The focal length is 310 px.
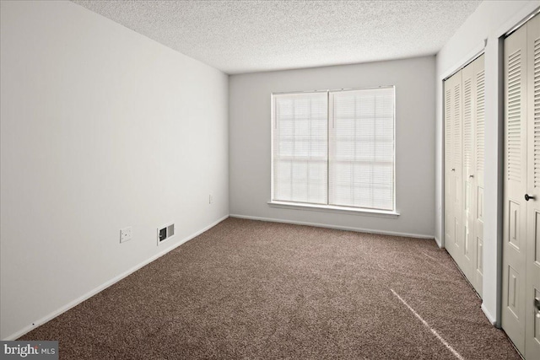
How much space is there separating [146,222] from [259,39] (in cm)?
239

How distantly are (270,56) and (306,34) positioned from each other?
891 mm

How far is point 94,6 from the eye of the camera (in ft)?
8.50

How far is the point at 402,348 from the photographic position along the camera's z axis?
1.99 metres

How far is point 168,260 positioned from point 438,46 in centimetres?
407

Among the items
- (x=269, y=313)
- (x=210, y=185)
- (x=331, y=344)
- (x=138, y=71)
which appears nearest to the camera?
(x=331, y=344)

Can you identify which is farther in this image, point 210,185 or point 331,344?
point 210,185

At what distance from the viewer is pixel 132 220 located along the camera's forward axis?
127 inches

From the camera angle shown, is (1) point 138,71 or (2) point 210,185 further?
(2) point 210,185

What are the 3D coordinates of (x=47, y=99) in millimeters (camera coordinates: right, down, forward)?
(-1661, -599, 2320)

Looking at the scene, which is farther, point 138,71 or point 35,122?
point 138,71

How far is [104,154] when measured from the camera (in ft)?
9.35

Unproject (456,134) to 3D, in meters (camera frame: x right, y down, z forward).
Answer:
(1.97, -0.48, 3.28)

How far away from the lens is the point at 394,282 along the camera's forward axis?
2975 mm

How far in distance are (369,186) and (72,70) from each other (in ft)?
12.7

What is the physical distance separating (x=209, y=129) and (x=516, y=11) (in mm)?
3735

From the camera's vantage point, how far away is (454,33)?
3.27 metres

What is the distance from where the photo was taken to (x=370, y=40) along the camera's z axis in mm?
3469

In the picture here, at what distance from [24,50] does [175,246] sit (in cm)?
257

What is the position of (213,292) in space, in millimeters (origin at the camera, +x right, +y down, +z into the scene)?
(-502, 1005, 2781)

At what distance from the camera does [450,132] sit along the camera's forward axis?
3496 millimetres

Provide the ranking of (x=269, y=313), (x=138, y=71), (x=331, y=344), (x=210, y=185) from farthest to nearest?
1. (x=210, y=185)
2. (x=138, y=71)
3. (x=269, y=313)
4. (x=331, y=344)

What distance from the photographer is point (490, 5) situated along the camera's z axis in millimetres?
2324
